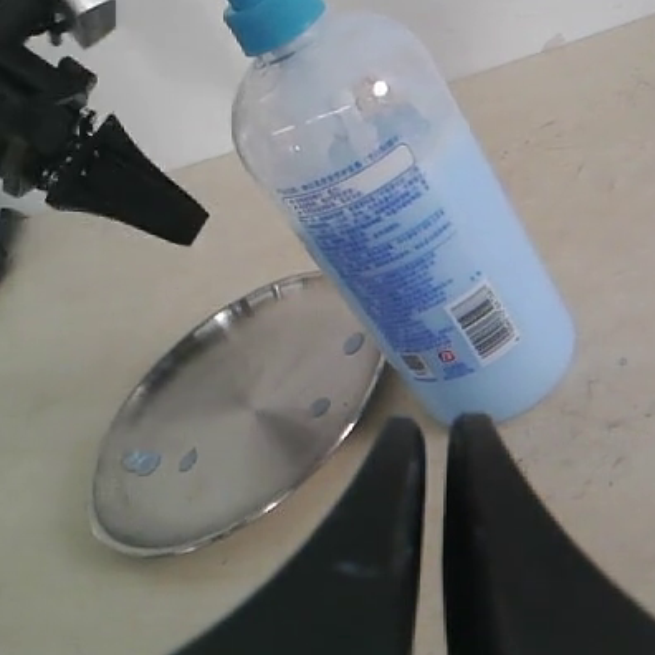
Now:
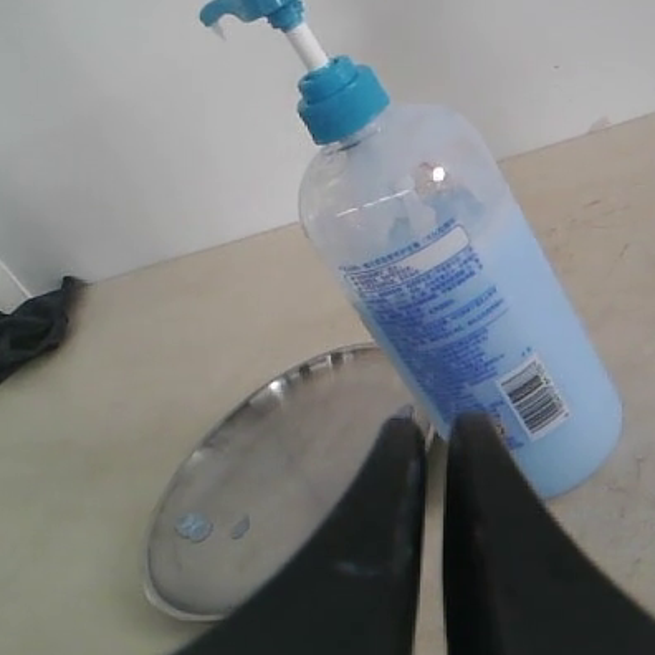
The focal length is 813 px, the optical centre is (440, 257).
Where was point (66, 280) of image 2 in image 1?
[4, 212]
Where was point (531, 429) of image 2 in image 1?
[482, 354]
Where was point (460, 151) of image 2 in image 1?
[403, 64]
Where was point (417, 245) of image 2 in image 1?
[359, 165]
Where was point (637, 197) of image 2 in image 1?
[592, 117]
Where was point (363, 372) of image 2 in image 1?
[311, 301]
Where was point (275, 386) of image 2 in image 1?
[221, 317]
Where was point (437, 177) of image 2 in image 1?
[379, 92]
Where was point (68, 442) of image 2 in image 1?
[10, 378]
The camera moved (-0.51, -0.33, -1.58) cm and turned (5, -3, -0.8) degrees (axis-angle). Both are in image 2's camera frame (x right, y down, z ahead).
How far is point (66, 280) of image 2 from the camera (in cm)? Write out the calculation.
Match in image 1: (4, 212)
Lens distortion: small
Corrected for the turn = (4, 212) rotated by (-5, 3, 0.8) degrees = (58, 278)
Disparity in x = 58 - 66 = -8 px, too small to triangulate
Depth by eye ≈ 110.5 cm
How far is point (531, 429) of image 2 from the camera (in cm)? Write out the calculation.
Match in image 1: (482, 354)
Lens distortion: small
Corrected for the turn = (482, 354) rotated by (-5, 3, 0.8) degrees = (524, 428)
Disparity in x = 524 - 531 = -7 px, too small to triangulate
Depth by eye ≈ 36.4 cm
